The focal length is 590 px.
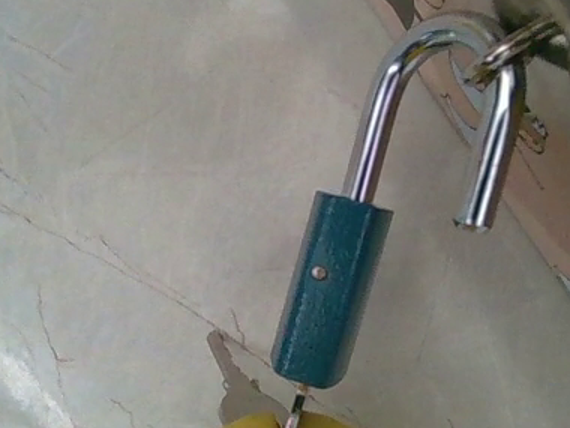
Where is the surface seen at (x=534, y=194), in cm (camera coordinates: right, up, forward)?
(4.0, 0.3, 9.5)

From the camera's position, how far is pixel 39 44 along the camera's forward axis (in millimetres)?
128

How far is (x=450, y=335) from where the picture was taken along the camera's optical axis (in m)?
0.114

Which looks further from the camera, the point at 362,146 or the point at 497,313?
the point at 497,313

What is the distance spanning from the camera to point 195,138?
0.123m

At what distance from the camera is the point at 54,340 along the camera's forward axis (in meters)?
0.122

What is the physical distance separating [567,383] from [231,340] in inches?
2.57

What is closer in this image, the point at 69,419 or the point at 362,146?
the point at 362,146

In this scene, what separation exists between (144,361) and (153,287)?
0.050 feet

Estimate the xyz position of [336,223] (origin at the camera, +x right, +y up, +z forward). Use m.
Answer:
(0.007, -0.001, 0.075)

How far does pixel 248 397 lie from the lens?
117 mm

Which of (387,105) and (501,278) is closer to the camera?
(387,105)

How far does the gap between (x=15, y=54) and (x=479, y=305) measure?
0.111 meters

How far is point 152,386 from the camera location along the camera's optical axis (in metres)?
0.119

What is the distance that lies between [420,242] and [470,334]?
20mm

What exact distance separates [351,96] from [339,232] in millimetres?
52

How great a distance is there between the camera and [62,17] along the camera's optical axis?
0.128m

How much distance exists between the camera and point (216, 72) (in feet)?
0.406

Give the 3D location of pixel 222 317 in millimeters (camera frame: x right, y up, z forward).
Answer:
(-13, -21, 119)

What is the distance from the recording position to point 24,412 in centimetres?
12.1

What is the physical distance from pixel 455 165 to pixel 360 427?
0.055m
